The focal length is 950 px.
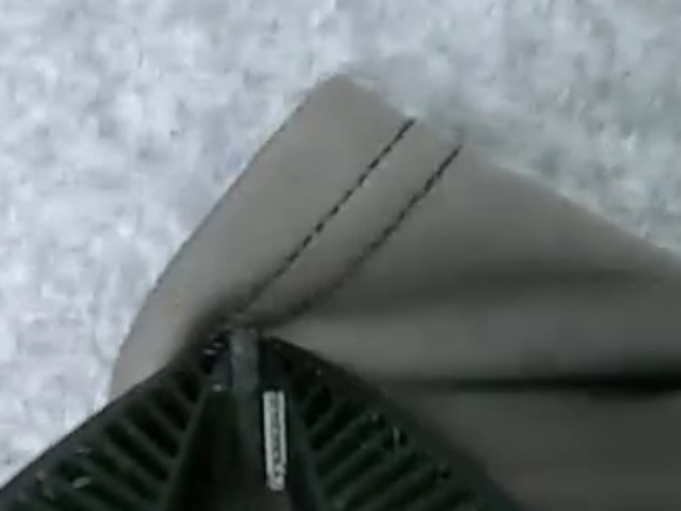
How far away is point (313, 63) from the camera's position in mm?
124

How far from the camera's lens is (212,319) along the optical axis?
128 millimetres

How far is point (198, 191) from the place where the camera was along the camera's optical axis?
12.7 centimetres

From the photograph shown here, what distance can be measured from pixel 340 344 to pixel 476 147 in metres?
0.032

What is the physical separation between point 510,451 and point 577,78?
52 millimetres

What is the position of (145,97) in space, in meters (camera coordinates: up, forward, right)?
(0.021, 0.123, -0.026)

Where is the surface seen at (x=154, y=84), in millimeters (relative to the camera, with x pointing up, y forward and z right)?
(22, 123, -24)

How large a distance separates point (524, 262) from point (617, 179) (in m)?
0.018

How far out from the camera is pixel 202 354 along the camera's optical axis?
123 millimetres

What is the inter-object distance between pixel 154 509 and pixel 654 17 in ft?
0.288

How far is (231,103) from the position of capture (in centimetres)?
12.4

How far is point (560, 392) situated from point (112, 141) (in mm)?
70

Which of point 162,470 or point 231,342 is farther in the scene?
point 231,342

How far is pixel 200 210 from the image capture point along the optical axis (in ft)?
0.418

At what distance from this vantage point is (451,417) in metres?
0.134

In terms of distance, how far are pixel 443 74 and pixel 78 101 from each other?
0.158 feet

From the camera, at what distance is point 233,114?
0.409ft

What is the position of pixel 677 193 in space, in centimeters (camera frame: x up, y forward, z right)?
(0.9, 13.2, 4.6)

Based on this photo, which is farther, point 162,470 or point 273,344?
point 273,344

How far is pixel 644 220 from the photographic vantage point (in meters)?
0.132
